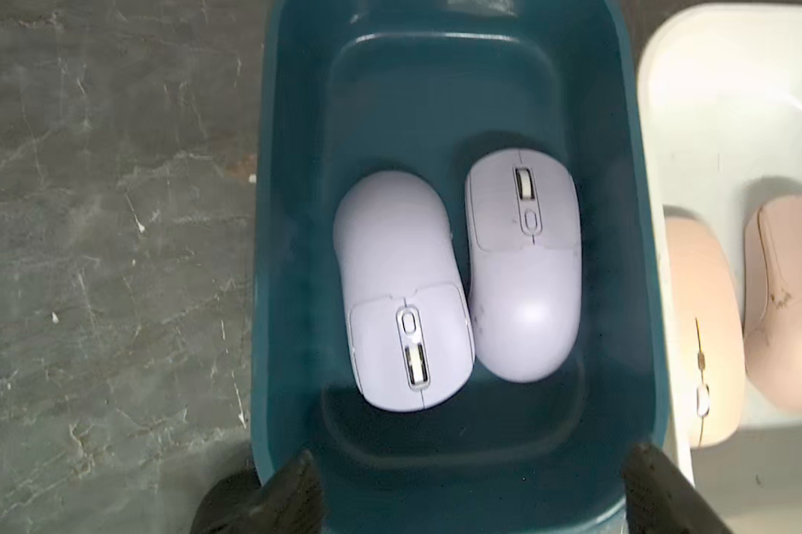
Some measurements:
Measured left/right from the fingertips, the white bin @ (x=785, y=99) sits 0.19 metres to the right.
In the gripper's forward direction, the gap from the tips to the teal bin @ (x=449, y=49) measures 0.24 metres.
Along its own axes, the gripper should go toward the teal bin @ (x=449, y=49) by 0.01 metres to the left and 0.03 metres up.
